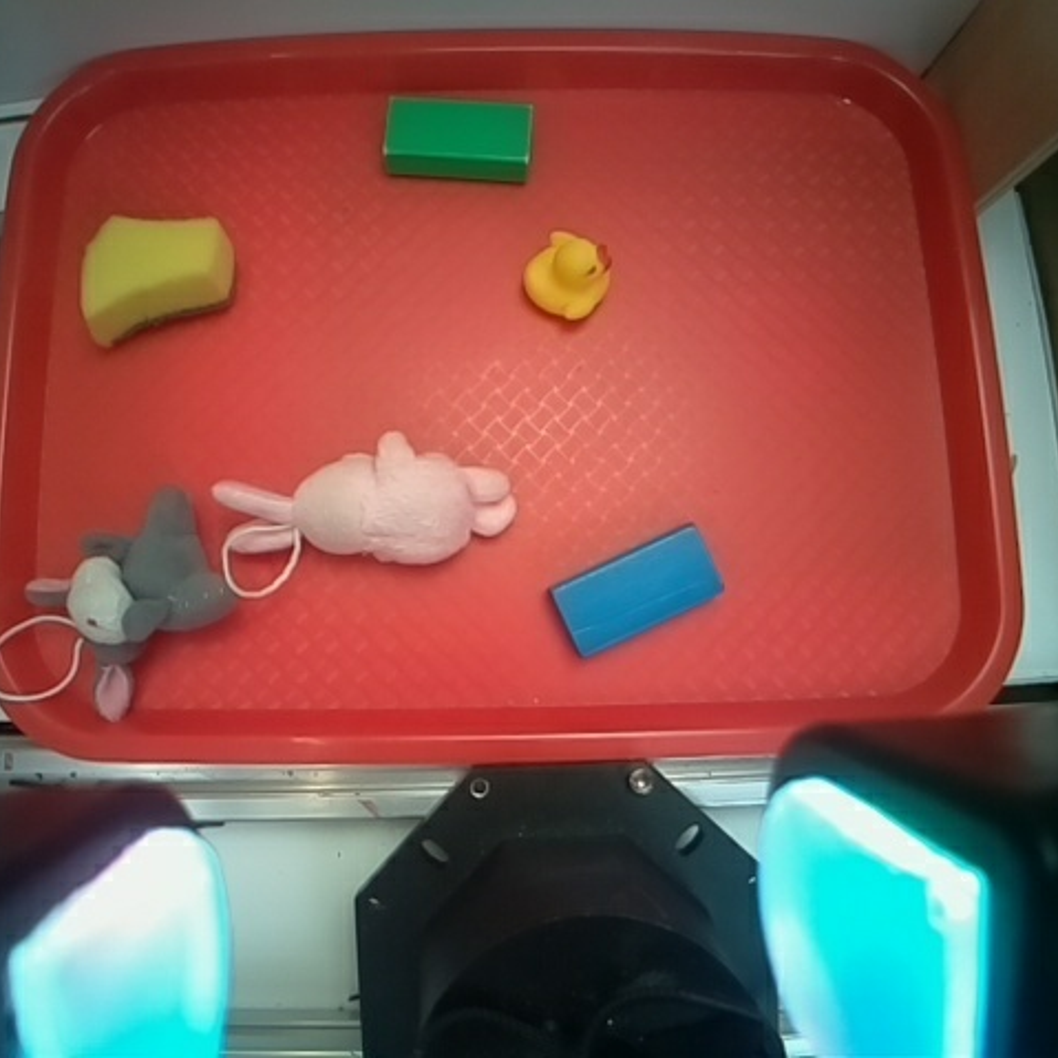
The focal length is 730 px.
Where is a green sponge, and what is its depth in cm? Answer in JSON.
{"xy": [160, 277], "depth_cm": 27.3}
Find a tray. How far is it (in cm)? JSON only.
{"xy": [957, 330], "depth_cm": 29.4}
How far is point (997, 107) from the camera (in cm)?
28.1
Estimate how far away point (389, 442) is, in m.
0.27
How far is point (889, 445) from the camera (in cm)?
29.8
